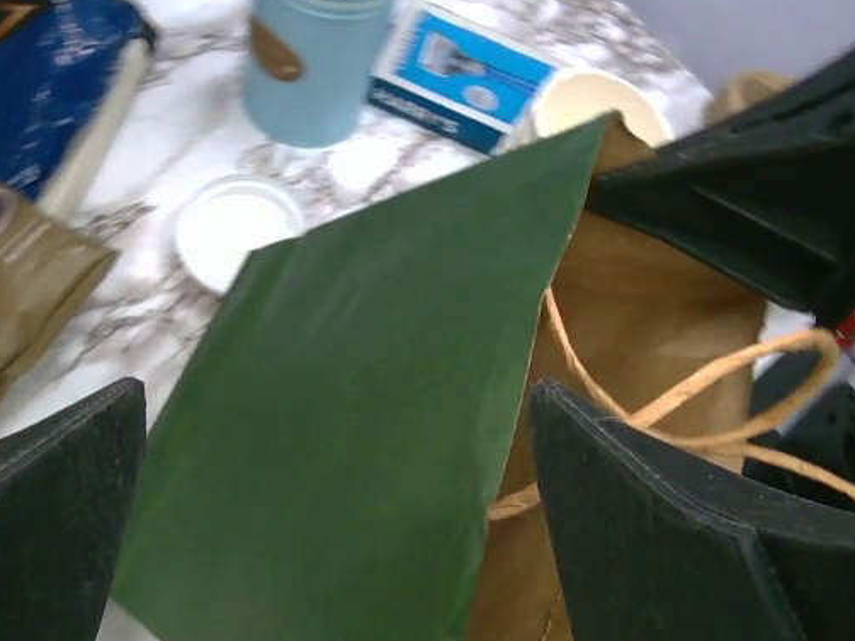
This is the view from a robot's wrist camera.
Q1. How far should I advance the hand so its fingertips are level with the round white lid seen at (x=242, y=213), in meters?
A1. 0.286

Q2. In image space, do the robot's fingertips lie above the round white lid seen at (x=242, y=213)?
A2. no

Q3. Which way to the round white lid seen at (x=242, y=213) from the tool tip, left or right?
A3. left

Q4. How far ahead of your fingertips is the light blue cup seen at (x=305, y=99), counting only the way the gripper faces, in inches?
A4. 14.2

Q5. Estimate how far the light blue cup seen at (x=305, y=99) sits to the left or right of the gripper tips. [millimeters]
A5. 38 left

